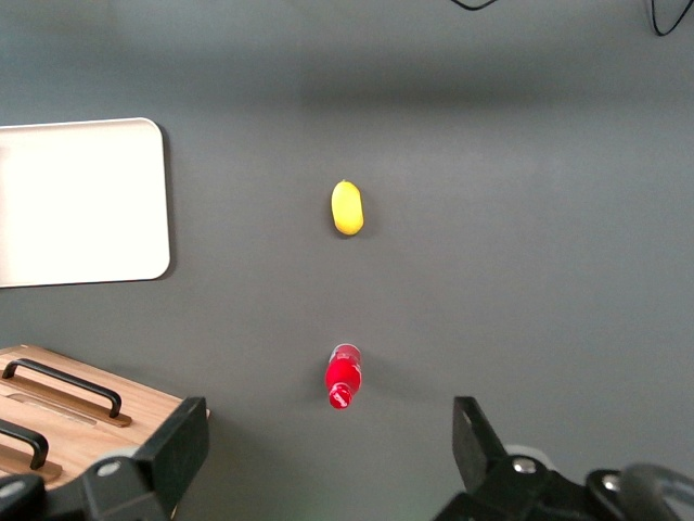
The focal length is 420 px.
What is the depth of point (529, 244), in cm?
69.3
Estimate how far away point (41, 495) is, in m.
0.10
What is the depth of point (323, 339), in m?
0.69
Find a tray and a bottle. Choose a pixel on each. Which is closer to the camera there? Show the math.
Tray: pixel (85, 219), depth: about 69.2 cm
Bottle: pixel (343, 373), depth: about 55.3 cm
Comparison: 55.3 < 69.2
Closer to the camera: bottle
